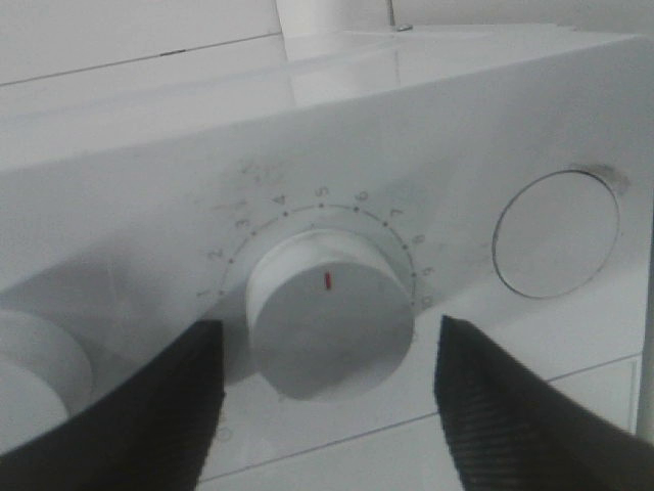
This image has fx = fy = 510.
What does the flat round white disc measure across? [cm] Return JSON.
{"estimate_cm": 3.6}
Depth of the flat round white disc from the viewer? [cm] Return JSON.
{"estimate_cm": 13.4}
